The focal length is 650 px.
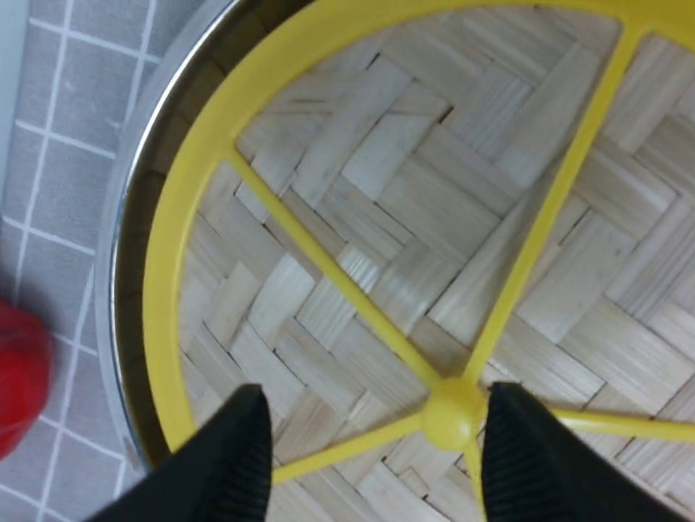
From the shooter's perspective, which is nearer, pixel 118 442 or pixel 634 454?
pixel 634 454

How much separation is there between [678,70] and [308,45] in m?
0.10

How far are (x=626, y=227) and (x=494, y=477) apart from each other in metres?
0.08

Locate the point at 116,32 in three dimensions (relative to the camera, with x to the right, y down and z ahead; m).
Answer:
(-0.097, -0.095, 0.278)

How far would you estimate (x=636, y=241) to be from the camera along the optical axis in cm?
16.0

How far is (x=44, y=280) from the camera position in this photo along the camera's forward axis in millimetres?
303

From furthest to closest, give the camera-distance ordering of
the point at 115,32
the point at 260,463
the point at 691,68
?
the point at 115,32 → the point at 691,68 → the point at 260,463

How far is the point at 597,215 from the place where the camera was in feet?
0.53

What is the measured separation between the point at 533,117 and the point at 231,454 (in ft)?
0.39

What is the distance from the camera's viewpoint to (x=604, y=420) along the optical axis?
16.4 cm

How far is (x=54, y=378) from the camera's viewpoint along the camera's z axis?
1.029 feet

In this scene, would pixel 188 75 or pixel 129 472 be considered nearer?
pixel 188 75

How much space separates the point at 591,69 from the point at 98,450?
0.28 metres

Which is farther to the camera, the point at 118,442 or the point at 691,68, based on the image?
the point at 118,442

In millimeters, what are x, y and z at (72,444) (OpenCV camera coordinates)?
(-134, 89, 321)

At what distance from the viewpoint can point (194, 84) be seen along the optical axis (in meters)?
0.21

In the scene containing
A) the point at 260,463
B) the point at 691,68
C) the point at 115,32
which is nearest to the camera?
the point at 260,463

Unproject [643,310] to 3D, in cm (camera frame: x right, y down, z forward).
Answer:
(7.3, 1.2, 16.1)

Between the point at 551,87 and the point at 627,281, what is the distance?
0.05 metres

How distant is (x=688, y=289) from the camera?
6.22 inches

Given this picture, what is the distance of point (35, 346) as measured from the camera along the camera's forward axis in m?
0.28

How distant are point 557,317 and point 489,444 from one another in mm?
66

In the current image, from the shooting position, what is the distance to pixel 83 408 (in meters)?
0.32
